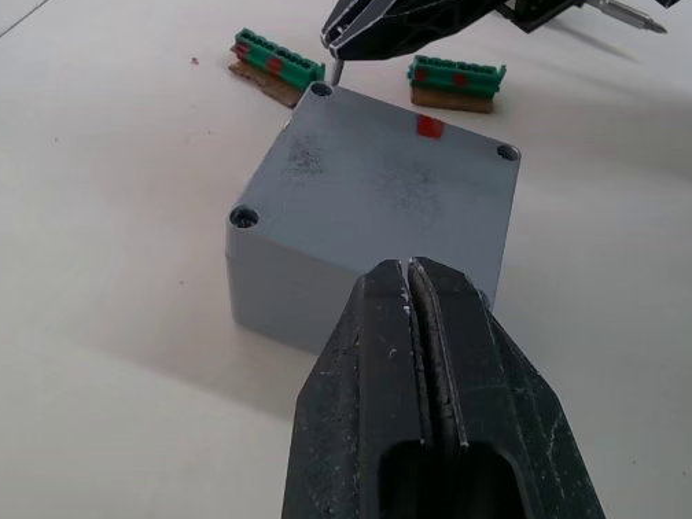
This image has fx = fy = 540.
What's the range from the camera to the lid at [396, 168]?
About 15.2 centimetres.
how far away is point [261, 335] from the camera in this shot
About 16.7 centimetres.
Which is nearer in depth, point [571, 48] or point [146, 374]?
Point [146, 374].
